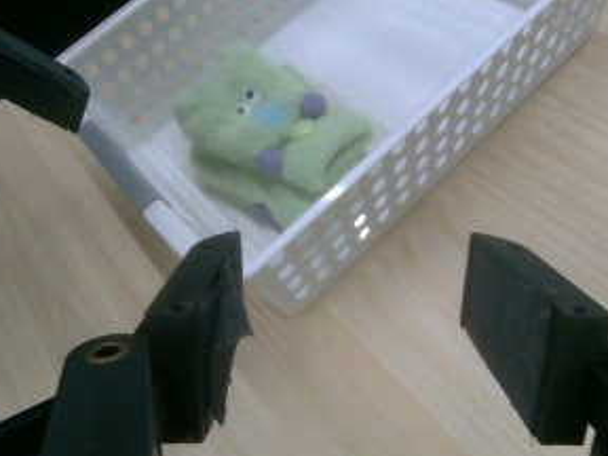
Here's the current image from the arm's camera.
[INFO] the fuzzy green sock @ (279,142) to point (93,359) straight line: 8.4in
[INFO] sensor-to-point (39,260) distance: 13.0in
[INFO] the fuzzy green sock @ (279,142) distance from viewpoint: 10.5in
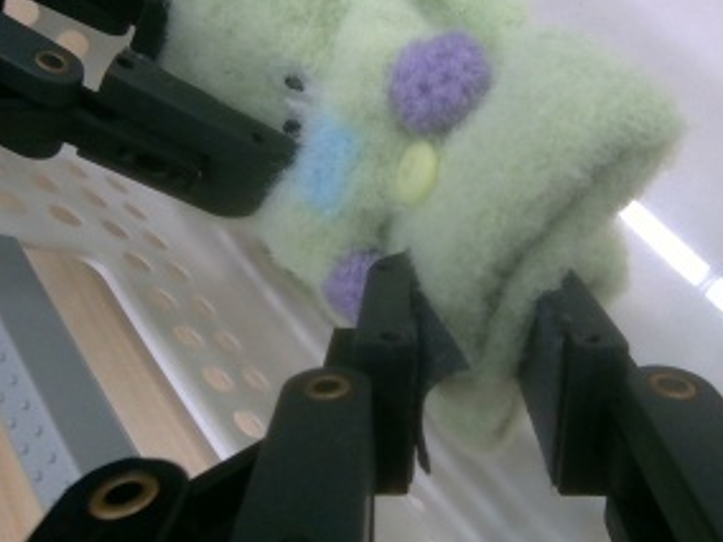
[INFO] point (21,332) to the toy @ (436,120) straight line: 3.6in
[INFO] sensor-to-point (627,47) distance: 6.3in
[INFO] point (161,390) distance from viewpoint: 7.9in
